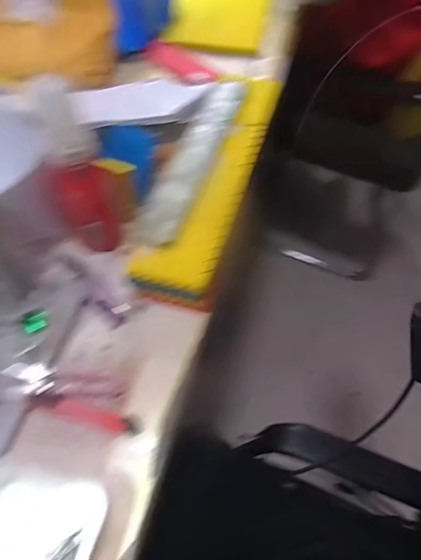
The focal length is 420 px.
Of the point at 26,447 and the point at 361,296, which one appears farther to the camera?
the point at 361,296

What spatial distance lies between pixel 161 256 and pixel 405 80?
26.87 inches

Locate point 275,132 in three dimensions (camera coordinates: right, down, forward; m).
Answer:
(0.157, -0.357, 1.044)

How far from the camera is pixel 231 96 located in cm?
55.1

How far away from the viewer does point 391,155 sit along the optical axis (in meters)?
0.926

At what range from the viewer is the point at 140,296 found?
1.459 feet

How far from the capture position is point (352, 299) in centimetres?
133.4

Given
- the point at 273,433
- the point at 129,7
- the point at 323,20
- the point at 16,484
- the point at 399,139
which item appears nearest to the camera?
the point at 16,484

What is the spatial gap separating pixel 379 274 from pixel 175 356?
1.019 m

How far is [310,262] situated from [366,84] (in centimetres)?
60.4

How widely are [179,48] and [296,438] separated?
0.593 metres

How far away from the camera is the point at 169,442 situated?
0.373m

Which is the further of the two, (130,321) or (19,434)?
(130,321)

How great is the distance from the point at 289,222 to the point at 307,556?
1.070 metres

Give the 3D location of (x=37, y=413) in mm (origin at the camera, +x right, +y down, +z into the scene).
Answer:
(-154, 119, 369)

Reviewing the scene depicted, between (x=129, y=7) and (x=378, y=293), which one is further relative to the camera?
(x=378, y=293)

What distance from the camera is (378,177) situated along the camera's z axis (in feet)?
3.209

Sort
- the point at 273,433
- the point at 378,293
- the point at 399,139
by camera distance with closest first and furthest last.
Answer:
1. the point at 273,433
2. the point at 399,139
3. the point at 378,293

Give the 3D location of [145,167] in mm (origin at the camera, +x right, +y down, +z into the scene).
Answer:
(-75, -129, 494)

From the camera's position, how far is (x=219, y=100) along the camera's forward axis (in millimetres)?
550

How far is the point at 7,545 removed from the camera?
1.067 ft

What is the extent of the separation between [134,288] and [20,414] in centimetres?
16.1

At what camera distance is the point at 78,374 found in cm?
38.9
